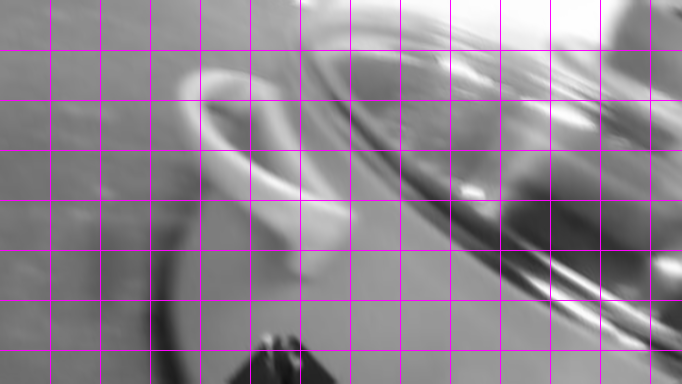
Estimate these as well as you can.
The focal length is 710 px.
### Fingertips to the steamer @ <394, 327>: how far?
roughly 6.6 centimetres

